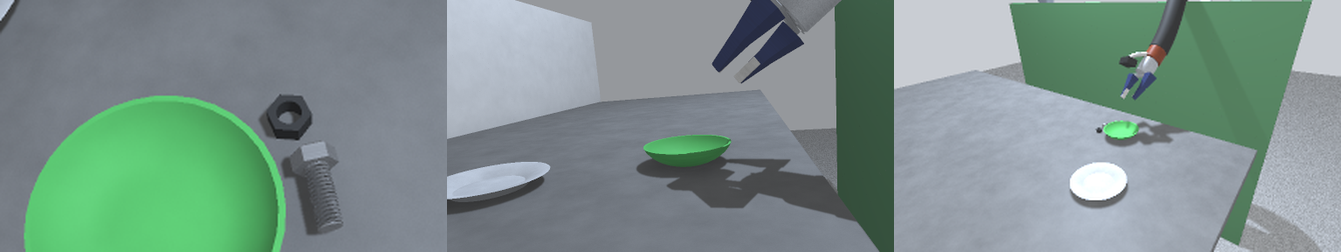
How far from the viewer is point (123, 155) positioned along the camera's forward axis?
0.774 ft

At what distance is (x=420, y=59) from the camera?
24.4 centimetres

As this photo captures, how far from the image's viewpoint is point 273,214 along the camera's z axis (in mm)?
196

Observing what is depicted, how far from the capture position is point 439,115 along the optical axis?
227mm

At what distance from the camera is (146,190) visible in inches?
9.04

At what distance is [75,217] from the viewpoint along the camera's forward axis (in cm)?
22.3
